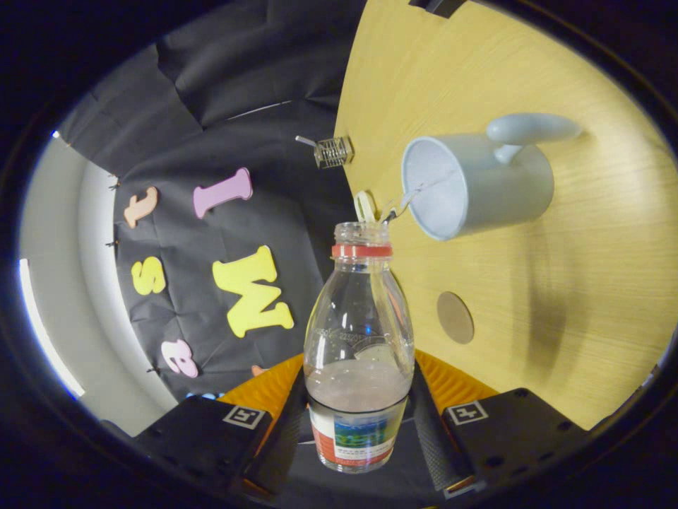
**Question:** How far back from the lens is the point at (436, 232) (millimeters)? Return JSON.
**Answer:** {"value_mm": 125}

**Question:** Could you check which is nearer to the camera, the point at (433, 420) or the point at (479, 335)? Return JSON.
**Answer:** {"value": "point at (433, 420)"}

**Question:** Estimate the camera's range to the point at (253, 133). Answer in millimeters. Return JSON.
**Answer:** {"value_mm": 837}

**Question:** I'd like the distance from the camera to the point at (172, 177). Answer in millimeters. Return JSON.
**Answer:** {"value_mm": 846}

**Question:** How far away from the viewer does the point at (379, 435) sit (millimeters)? Return JSON.
**Answer:** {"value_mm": 84}

**Question:** What's the depth of the point at (275, 103) in this frame (millimeters)? Return JSON.
**Answer:** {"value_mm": 812}

